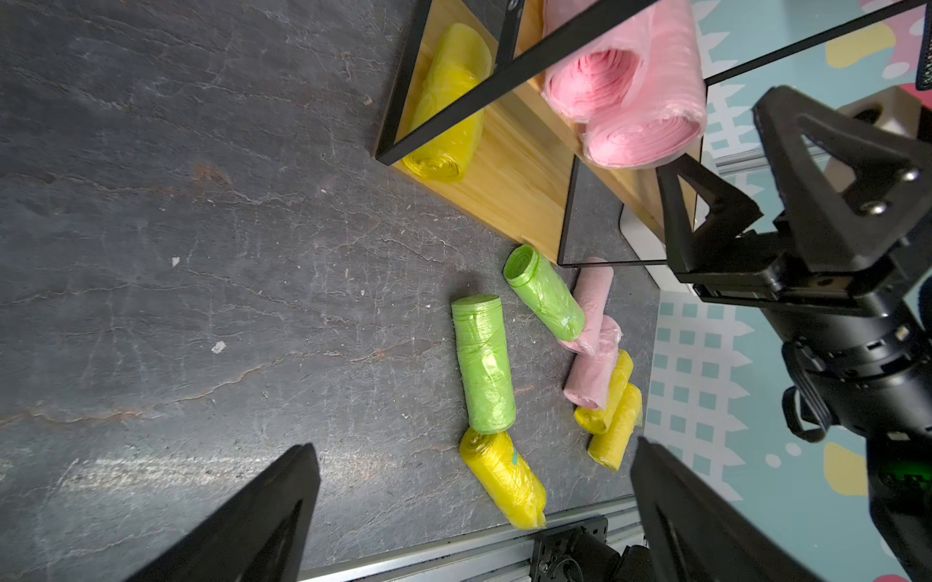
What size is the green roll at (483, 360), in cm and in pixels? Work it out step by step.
Actual span ≈ 13.6 cm
Endpoints: (475, 295), (493, 433)
Span in the image = √((493 − 475)² + (433 − 295)²) = 139 px
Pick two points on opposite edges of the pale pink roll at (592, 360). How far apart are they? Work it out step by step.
Actual span ≈ 5.6 cm
Endpoints: (575, 356), (614, 366)
Span in the image = √((614 − 575)² + (366 − 356)²) = 40 px
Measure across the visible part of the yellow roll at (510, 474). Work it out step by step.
Actual span ≈ 5.1 cm
Endpoints: (487, 491), (526, 464)
Span in the image = √((526 − 487)² + (491 − 464)²) = 47 px
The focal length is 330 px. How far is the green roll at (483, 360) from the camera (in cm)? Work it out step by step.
Depth = focal length × actual span ÷ span in the image = 330 × 13.6 ÷ 139 = 32.3 cm
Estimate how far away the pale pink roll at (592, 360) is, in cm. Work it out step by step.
Depth = focal length × actual span ÷ span in the image = 330 × 5.6 ÷ 40 = 46.2 cm
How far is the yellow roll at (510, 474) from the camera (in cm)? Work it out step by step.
Depth = focal length × actual span ÷ span in the image = 330 × 5.1 ÷ 47 = 35.8 cm
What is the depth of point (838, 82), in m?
0.553
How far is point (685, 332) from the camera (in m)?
0.740
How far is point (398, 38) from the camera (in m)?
0.314
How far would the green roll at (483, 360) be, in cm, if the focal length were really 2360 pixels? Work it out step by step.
Depth = focal length × actual span ÷ span in the image = 2360 × 13.6 ÷ 139 = 230.9 cm
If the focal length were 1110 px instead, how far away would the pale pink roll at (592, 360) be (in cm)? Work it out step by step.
Depth = focal length × actual span ÷ span in the image = 1110 × 5.6 ÷ 40 = 155.4 cm
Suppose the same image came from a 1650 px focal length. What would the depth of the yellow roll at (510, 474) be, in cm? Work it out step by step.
Depth = focal length × actual span ÷ span in the image = 1650 × 5.1 ÷ 47 = 179.0 cm
